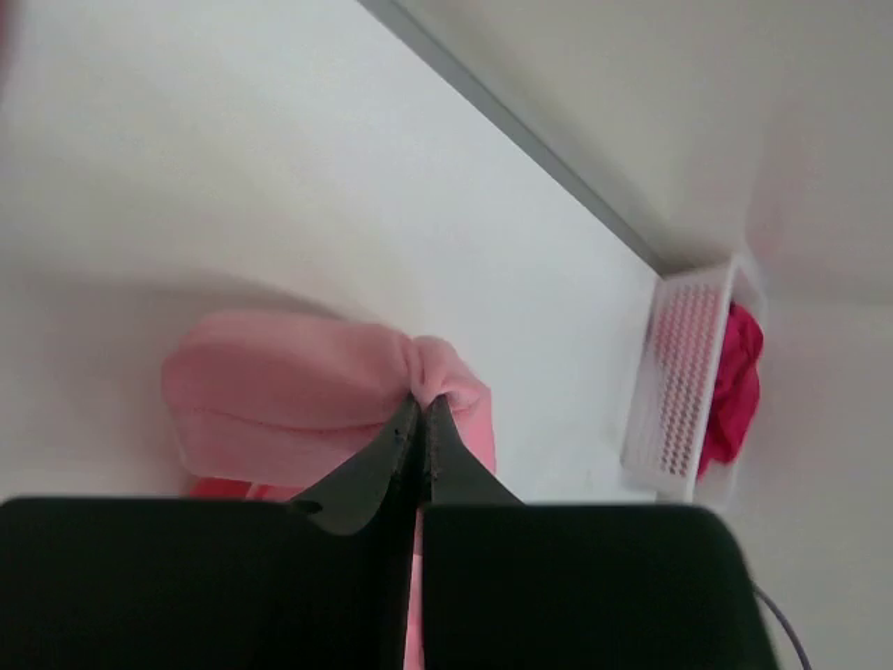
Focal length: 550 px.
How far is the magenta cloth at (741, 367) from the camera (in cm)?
83.8
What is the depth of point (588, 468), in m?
0.680
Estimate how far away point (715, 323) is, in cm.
69.4
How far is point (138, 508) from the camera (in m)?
0.034
